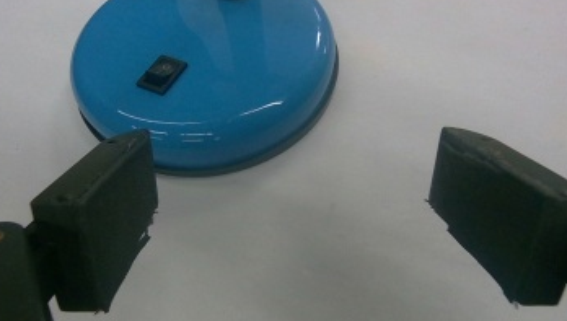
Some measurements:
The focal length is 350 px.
Depth of the rocker switch from the viewer? Answer in cm. Round it. Just the number. Not visible? Then just say "can't see it".
=> 16
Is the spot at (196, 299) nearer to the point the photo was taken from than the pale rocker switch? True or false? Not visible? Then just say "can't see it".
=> can't see it
